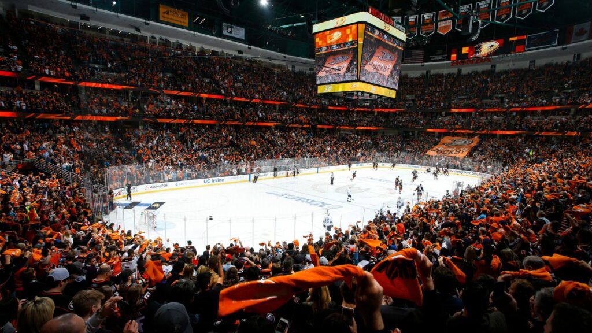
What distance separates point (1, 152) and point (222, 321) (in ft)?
75.9

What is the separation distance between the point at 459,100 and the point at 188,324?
185 ft

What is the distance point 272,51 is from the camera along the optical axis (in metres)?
46.1

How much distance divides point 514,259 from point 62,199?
16.0 meters

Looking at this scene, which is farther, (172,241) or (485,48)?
(485,48)

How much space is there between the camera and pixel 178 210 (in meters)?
19.3

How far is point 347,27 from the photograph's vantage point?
23.5m

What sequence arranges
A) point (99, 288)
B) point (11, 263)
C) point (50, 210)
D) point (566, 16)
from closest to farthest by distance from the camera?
point (99, 288), point (11, 263), point (50, 210), point (566, 16)

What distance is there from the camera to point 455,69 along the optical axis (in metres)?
55.4

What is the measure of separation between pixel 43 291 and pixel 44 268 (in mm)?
2175

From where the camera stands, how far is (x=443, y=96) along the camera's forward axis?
5231 centimetres

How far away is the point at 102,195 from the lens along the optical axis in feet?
56.7

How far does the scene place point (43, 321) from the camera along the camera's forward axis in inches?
99.8

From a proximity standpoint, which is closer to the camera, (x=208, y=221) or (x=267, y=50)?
(x=208, y=221)

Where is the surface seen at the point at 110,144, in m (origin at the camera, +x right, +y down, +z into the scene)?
(-15.12, -1.76, 25.16)

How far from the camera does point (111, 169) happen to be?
814 inches

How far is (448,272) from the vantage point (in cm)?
315

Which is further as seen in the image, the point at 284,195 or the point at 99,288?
the point at 284,195

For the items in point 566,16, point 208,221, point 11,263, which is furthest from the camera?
point 566,16

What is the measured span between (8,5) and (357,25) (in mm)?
29423

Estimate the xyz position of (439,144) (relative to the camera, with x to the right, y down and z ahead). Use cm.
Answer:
(2250, -341, 4862)

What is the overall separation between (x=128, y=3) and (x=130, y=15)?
1064 mm

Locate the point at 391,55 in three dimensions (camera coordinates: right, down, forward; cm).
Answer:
(805, -942, 2617)
